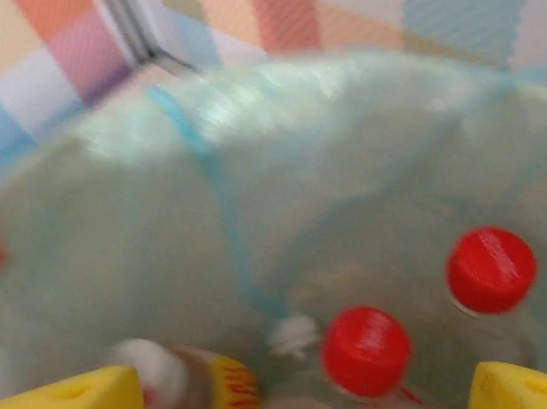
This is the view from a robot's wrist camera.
- Would you mind estimating how wide the red cap located at [368, 347] is?
(a) 3.0 centimetres
(b) 1.5 centimetres
- (a)
- What's the camera's distance to the red cap located at [368, 347]?
(a) 4.9 centimetres
(b) 9.1 centimetres
(c) 31.6 centimetres
(d) 17.0 centimetres
- (d)
